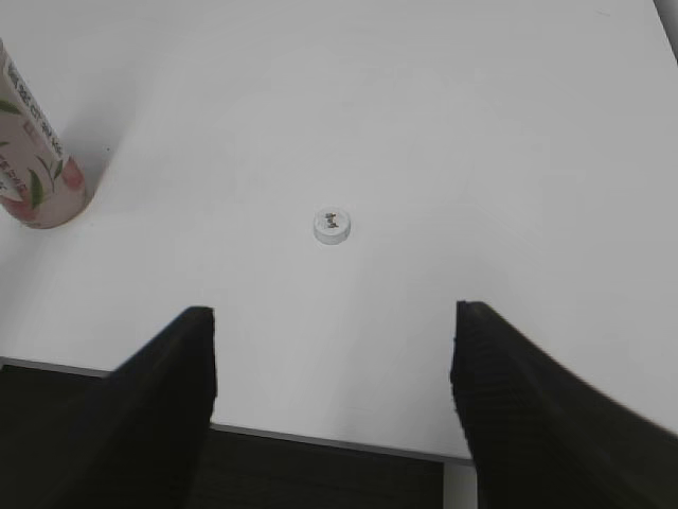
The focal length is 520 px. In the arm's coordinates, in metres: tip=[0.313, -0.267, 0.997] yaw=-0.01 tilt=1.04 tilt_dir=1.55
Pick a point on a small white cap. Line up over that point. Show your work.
Small white cap: at (333, 222)
Going straight down, the gripper lands at: (322, 505)
Gap right in the image ≈ 0.008 m
Gap up in the image ≈ 0.199 m
Image right, in the arm's axes = (cos(yaw), sin(yaw)) = (cos(-0.01), sin(-0.01)) = (1.000, -0.010)
Image up, in the arm's axes = (-sin(yaw), cos(yaw)) = (0.010, 1.000)
Move = gap right × image right + gap up × image up = 0.008 × (1.000, -0.010) + 0.199 × (0.010, 1.000) = (0.010, 0.199) m
Goal = tip + move = (0.313, -0.267) + (0.010, 0.199) = (0.323, -0.068) m
Length of the move = √(0.010² + 0.199²) = 0.199 m
Lined up already (within 0.02 m)? 0.199 ≥ 0.02, so no
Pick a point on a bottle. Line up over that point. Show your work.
Bottle: at (43, 191)
Going straight down, the gripper lands at: (322, 505)
Gap right in the image ≈ -0.213 m
Gap up in the image ≈ 0.213 m
Image right, in the arm's axes = (cos(yaw), sin(yaw)) = (cos(-0.01), sin(-0.01)) = (1.000, -0.010)
Image up, in the arm's axes = (-sin(yaw), cos(yaw)) = (0.010, 1.000)
Move = gap right × image right + gap up × image up = -0.213 × (1.000, -0.010) + 0.213 × (0.010, 1.000) = (-0.211, 0.215) m
Goal = tip + move = (0.313, -0.267) + (-0.211, 0.215) = (0.102, -0.052) m
Length of the move = √((-0.211)² + 0.215²) = 0.301 m
Lined up already (within 0.02 m)? 0.301 ≥ 0.02, so no
